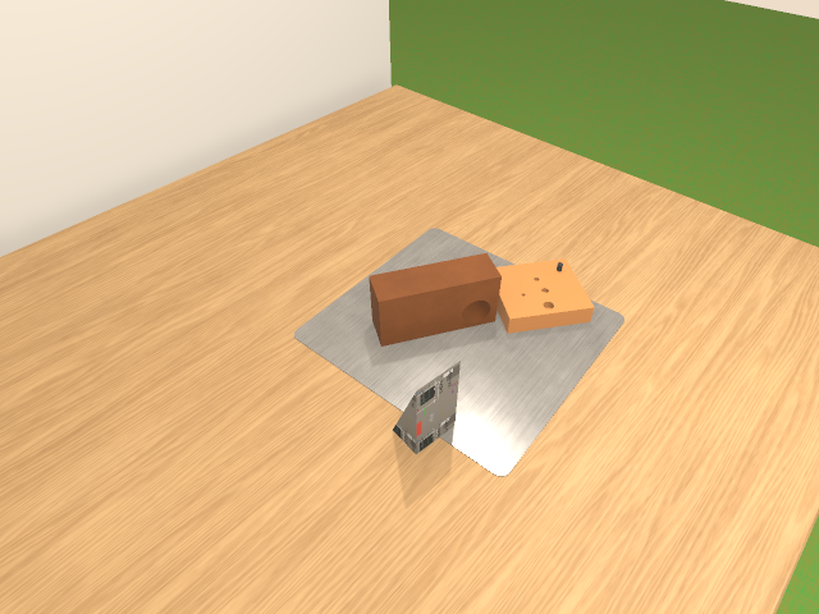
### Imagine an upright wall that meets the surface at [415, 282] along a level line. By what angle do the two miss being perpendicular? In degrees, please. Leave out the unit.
0

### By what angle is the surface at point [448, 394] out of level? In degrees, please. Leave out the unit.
90

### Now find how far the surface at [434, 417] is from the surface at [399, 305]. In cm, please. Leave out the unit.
12.9

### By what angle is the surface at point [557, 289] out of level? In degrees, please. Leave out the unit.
0

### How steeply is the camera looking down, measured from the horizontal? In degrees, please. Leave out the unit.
44

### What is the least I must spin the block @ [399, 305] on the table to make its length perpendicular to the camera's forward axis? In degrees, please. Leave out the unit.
16

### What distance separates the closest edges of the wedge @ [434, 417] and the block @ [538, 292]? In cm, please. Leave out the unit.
12.6

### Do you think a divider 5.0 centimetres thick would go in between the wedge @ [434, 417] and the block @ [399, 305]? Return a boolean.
True

